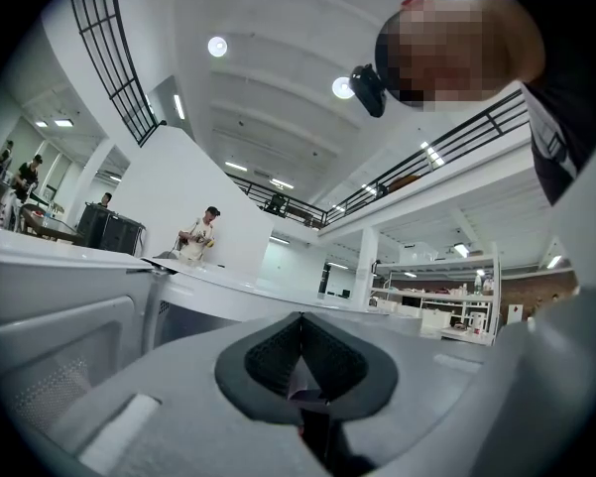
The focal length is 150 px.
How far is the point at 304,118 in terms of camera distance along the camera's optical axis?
15.534 feet

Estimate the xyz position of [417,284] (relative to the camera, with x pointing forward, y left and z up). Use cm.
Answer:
(624.4, -617.6, -234.2)

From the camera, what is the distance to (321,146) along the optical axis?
5.756 metres

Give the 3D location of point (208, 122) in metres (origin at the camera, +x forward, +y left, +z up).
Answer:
(5.054, 3.902, 5.048)

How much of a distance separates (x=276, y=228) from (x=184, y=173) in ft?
10.093

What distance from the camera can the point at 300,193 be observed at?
894.8 centimetres

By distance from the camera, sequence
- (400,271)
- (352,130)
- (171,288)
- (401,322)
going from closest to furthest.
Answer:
1. (171,288)
2. (401,322)
3. (400,271)
4. (352,130)

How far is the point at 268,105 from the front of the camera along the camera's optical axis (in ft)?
14.531

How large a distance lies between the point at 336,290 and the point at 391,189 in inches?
186.04

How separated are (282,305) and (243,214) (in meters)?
3.271

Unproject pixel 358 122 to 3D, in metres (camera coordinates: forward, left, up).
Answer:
(4.372, -2.125, 4.189)

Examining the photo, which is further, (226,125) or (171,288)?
(226,125)

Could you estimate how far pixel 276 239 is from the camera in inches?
239.69

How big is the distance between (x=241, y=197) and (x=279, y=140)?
4328 mm

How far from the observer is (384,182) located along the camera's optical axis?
11.194 feet

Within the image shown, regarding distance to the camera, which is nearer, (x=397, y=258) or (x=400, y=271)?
(x=400, y=271)

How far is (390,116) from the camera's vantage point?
3512 millimetres

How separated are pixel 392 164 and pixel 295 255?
5770 millimetres

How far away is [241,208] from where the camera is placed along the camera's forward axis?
3.168 meters

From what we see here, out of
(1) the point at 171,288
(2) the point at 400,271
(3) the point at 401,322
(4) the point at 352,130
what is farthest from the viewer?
(4) the point at 352,130

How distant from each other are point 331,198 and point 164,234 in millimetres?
7894

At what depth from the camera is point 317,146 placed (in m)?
5.816

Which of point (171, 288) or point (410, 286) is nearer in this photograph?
point (171, 288)
